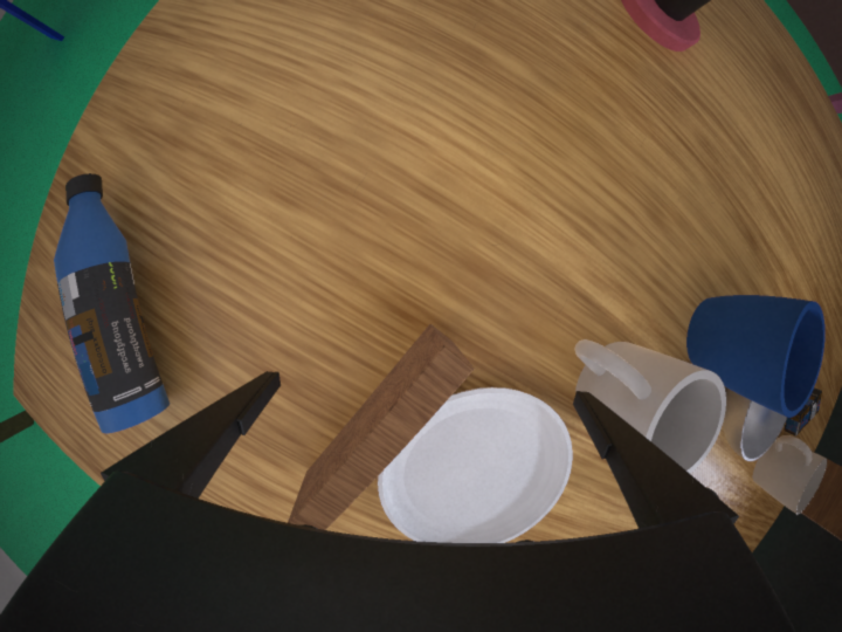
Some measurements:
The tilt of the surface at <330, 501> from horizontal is 0°.
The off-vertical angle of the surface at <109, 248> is 14°.
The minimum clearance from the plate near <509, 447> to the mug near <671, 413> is 1.6 centimeters.
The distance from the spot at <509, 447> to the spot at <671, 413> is 12.4 centimeters.
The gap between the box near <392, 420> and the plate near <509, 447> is 0.7 centimeters.
